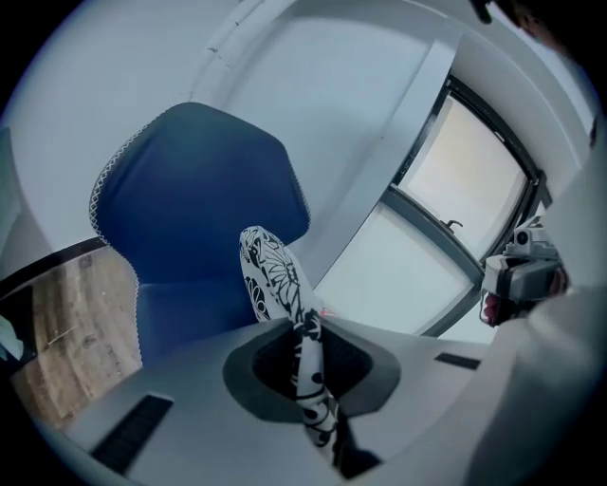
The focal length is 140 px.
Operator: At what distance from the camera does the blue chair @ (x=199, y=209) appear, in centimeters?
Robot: 23.7 centimeters.
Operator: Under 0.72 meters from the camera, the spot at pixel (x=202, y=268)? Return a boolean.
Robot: True
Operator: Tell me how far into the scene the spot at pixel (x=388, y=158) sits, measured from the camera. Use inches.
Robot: 14.0 inches.
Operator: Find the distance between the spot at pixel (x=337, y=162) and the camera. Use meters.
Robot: 0.431 meters.
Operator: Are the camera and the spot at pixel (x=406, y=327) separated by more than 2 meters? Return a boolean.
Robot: False
